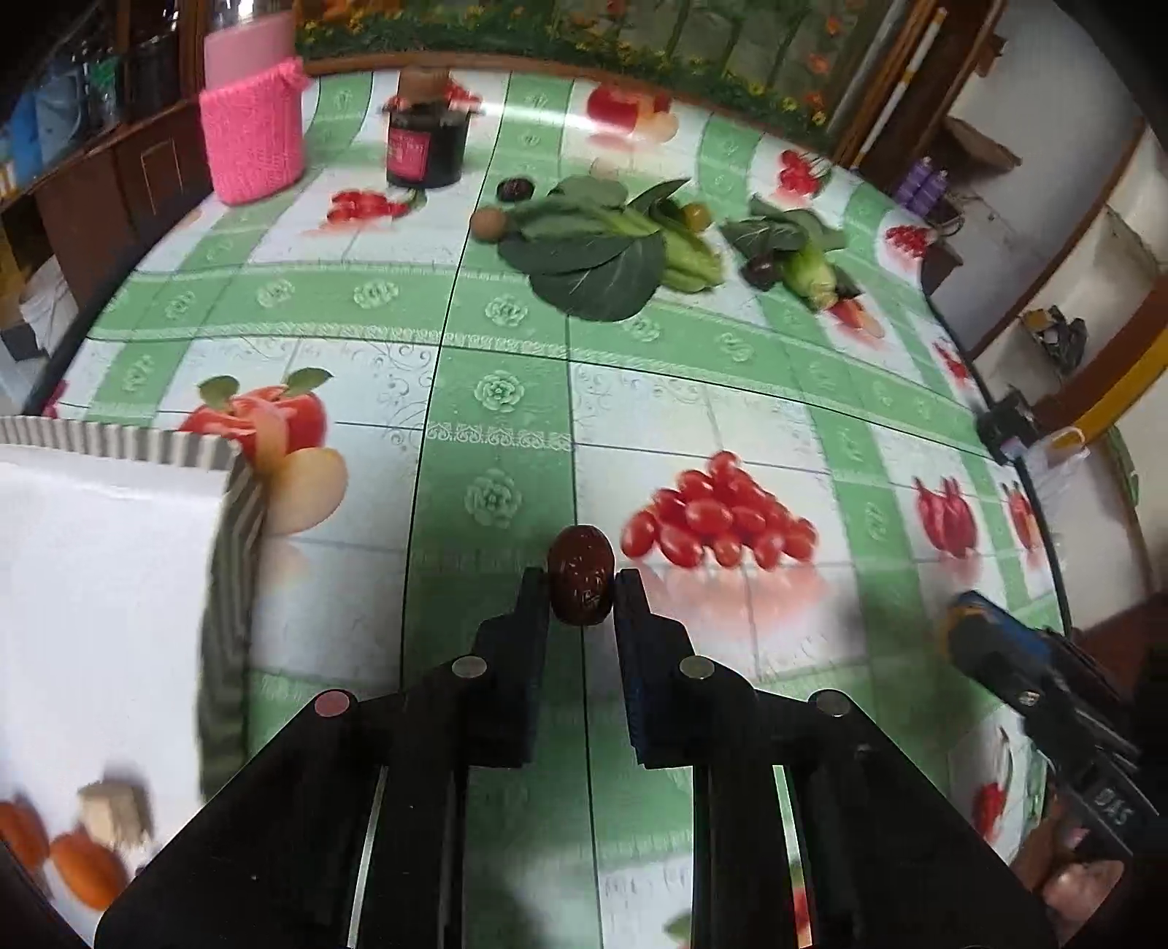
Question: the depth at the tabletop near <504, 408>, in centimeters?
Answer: 18.0

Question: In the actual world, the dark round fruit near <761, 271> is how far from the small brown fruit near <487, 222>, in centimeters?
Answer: 19.0

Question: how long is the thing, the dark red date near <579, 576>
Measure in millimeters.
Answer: 29

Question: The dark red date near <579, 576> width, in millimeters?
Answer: 18

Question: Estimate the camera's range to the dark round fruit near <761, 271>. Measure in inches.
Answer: 10.9

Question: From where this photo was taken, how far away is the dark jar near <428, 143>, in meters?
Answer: 0.225

